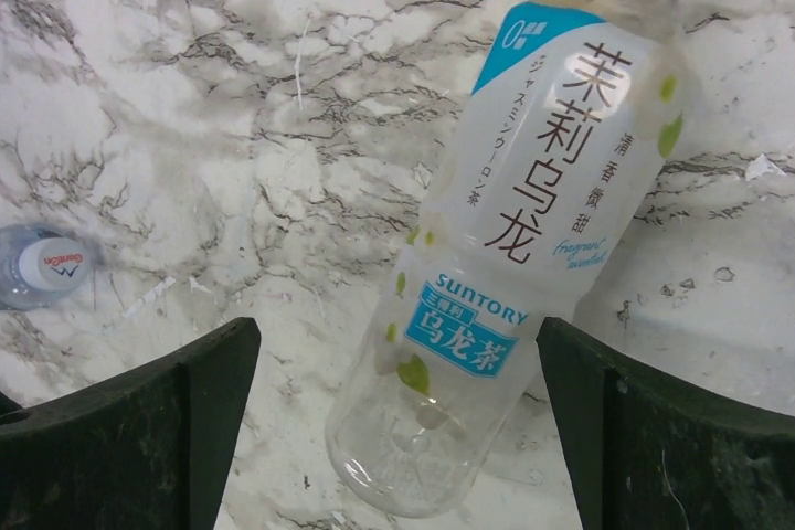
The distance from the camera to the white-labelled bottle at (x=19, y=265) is 0.28 metres.
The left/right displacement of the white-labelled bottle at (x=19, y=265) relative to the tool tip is 0.23 metres to the left.
